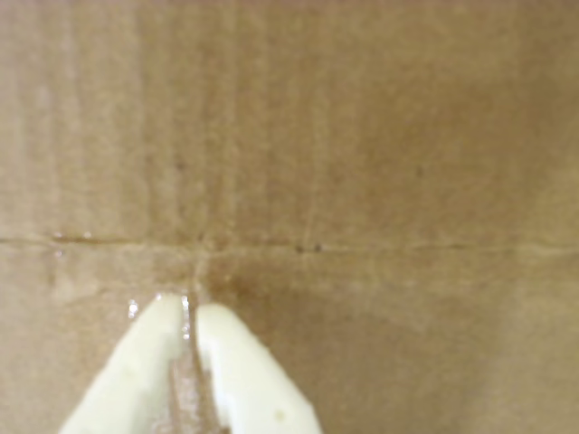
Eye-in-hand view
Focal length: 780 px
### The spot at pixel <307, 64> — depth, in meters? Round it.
0.11 metres

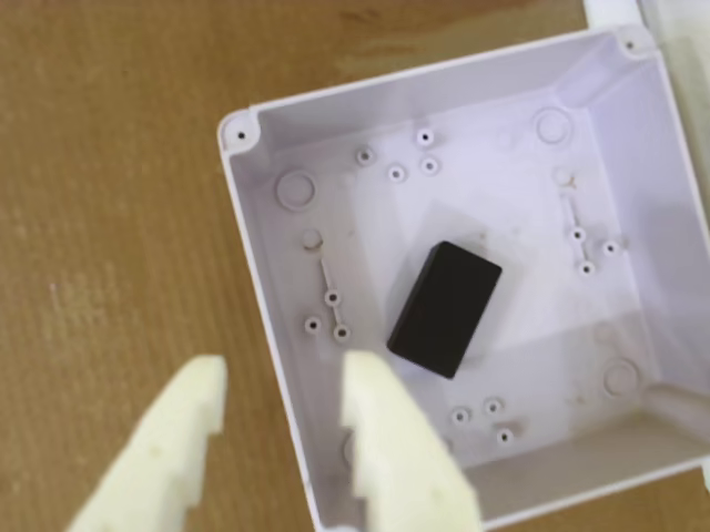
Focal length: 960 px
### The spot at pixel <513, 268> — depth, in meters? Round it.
0.27 metres

